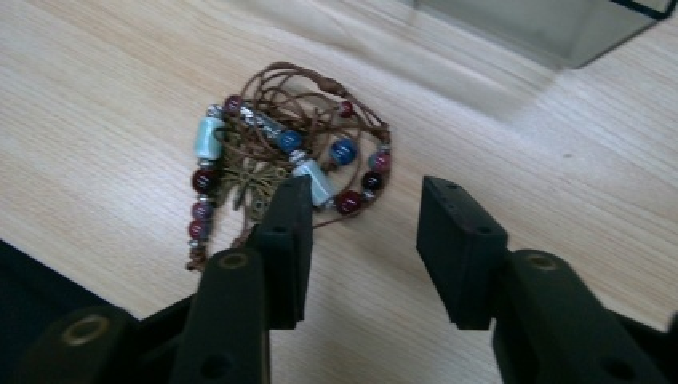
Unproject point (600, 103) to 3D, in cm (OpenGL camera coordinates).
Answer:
(9.6, 3.2, -12.7)

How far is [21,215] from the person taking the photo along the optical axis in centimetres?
14.3

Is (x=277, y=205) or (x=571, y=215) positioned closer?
(x=277, y=205)

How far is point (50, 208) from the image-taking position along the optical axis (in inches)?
5.57

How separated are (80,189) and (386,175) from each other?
124 millimetres

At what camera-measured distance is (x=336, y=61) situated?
135mm

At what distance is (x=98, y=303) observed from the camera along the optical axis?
14.2 cm

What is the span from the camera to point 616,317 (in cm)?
6.0

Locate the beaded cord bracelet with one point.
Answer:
(280,160)

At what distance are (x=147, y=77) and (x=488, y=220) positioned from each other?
0.453ft

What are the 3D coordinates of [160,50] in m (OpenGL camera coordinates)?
(-0.072, 0.057, -0.140)

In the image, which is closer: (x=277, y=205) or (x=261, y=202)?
(x=277, y=205)

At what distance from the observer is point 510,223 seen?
0.128 meters

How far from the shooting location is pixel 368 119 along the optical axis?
0.429 feet

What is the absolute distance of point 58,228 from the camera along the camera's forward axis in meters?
0.141

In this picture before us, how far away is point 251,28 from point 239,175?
0.194ft

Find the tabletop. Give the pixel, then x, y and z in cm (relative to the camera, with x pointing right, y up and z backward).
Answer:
(96, 103), at (-9.9, 3.6, -14.2)

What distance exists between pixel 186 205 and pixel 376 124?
0.265 feet
